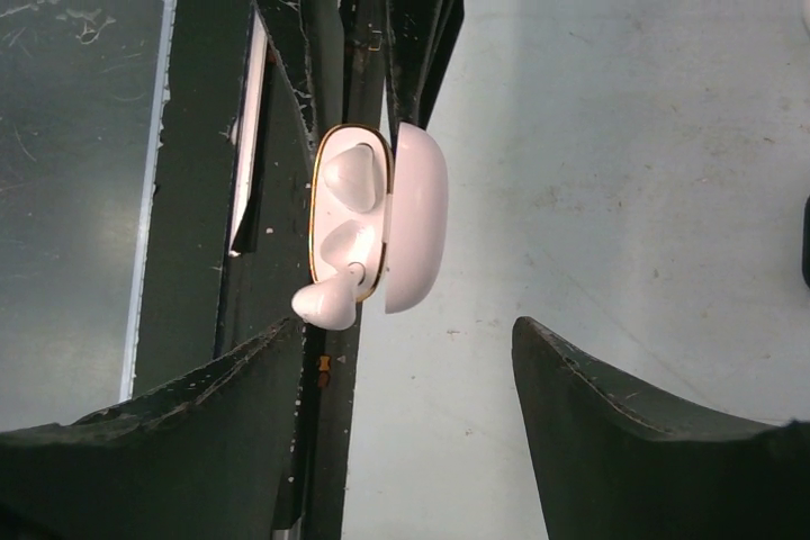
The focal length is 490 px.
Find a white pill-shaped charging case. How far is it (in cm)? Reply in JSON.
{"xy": [380, 191], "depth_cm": 14.1}
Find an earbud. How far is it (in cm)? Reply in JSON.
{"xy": [324, 300], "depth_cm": 12.8}
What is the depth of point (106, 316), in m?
0.33
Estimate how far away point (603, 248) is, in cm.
27.4
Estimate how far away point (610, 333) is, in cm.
27.1
